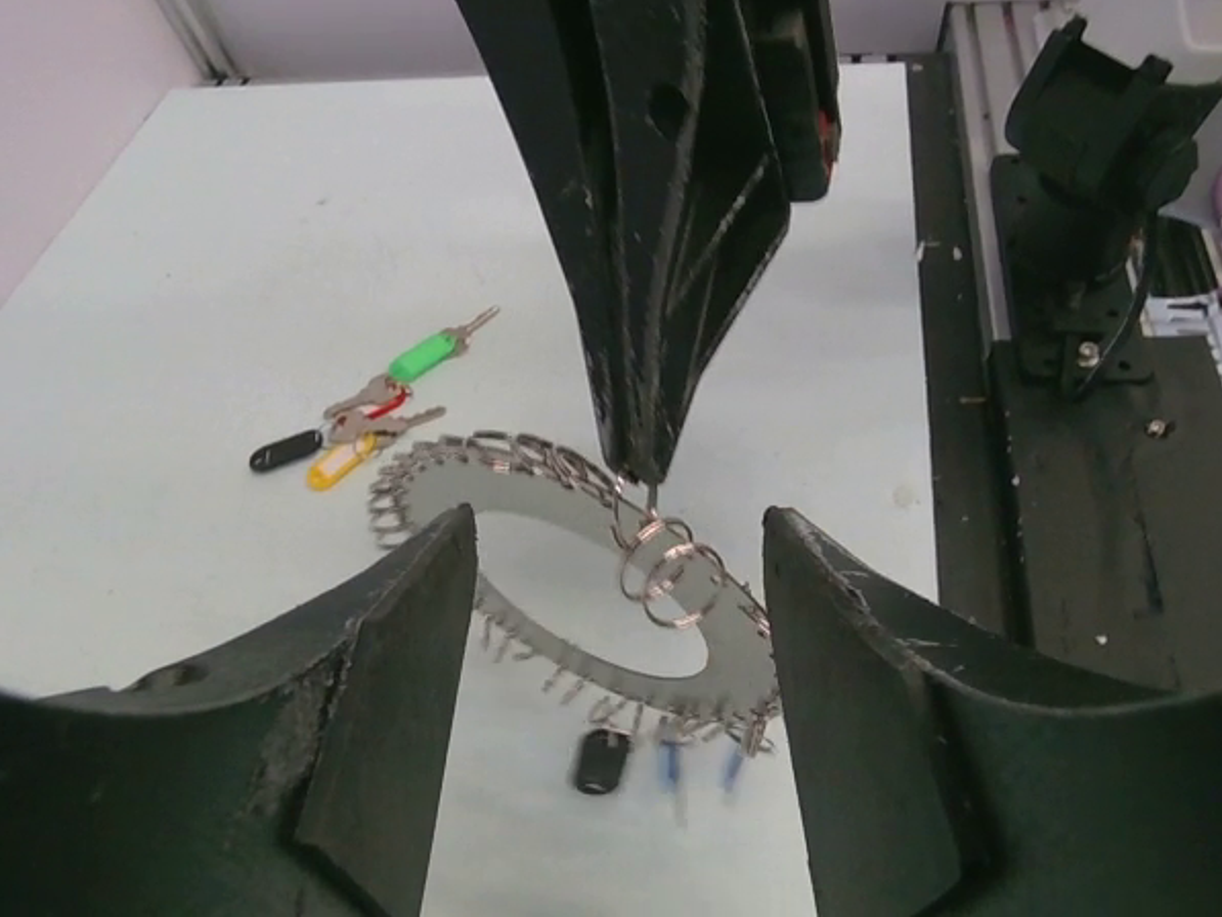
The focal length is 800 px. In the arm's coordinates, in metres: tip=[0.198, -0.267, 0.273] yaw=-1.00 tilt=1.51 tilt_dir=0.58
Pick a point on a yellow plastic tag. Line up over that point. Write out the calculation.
Yellow plastic tag: pixel (338, 461)
Going straight down, the gripper lands at: (708, 806)
Error right in the image ≈ -0.215 m
Error up in the image ≈ 0.204 m
Image right, in the arm's axes = (cos(yaw), sin(yaw)) = (cos(-1.00), sin(-1.00)) = (0.540, -0.841)
Image up, in the arm's axes = (-sin(yaw), cos(yaw)) = (0.841, 0.540)
Move = error right · image right + error up · image up = -0.215 · (0.540, -0.841) + 0.204 · (0.841, 0.540) = (0.055, 0.291) m
Target = tip + move = (0.198, -0.267) + (0.055, 0.291) = (0.253, 0.024) m
Length of the move = √(0.055² + 0.291²) = 0.296 m
Lined up before the move (within 0.02 m)? 0.296 ≥ 0.02, so no
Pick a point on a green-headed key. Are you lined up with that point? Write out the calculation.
Green-headed key: pixel (447, 342)
Going straight down, the gripper lands at: (708, 806)
Error right in the image ≈ -0.155 m
Error up in the image ≈ 0.291 m
Image right, in the arm's axes = (cos(yaw), sin(yaw)) = (cos(-1.00), sin(-1.00)) = (0.540, -0.841)
Image up, in the arm's axes = (-sin(yaw), cos(yaw)) = (0.841, 0.540)
Move = error right · image right + error up · image up = -0.155 · (0.540, -0.841) + 0.291 · (0.841, 0.540) = (0.161, 0.287) m
Target = tip + move = (0.198, -0.267) + (0.161, 0.287) = (0.359, 0.020) m
Length of the move = √(0.161² + 0.287²) = 0.329 m
Lined up (within 0.02 m)? 0.329 ≥ 0.02, so no
